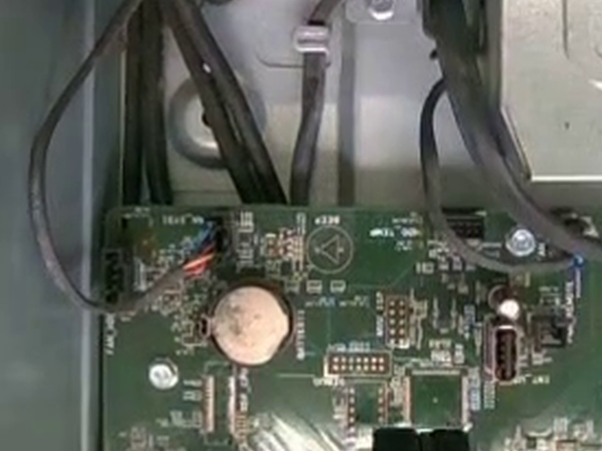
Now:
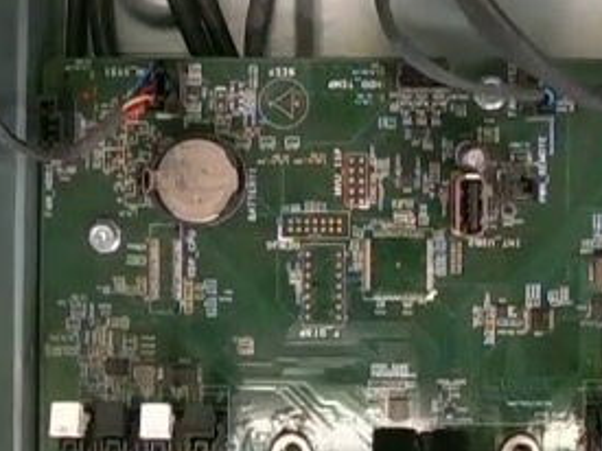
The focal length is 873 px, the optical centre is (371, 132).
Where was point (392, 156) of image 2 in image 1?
[430, 299]
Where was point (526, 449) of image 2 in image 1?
out of view
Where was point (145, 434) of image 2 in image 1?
out of view
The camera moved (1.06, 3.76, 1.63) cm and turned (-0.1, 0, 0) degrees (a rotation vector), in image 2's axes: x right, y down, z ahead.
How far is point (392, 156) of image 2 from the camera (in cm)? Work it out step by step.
In image 1: (430, 299)
Lens distortion: small
Corrected for the turn = (430, 299) rotated by (0.1, 0, 0) degrees = (430, 297)
Parallax in y = 297 - 156 = 141 px
Pixels from centre = 297 - 132 = 165 px
Depth = (focal length * move down - pixels from centre * move ahead) / parallax = (873 * 3.76 - 165 * 1.63) / 141 = (3282.48 - 268.95) / 141 = 3013.53 / 141 = 21.4 cm
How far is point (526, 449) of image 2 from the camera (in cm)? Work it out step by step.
In image 1: out of view, so can't triangulate
Depth: about 21.1 cm
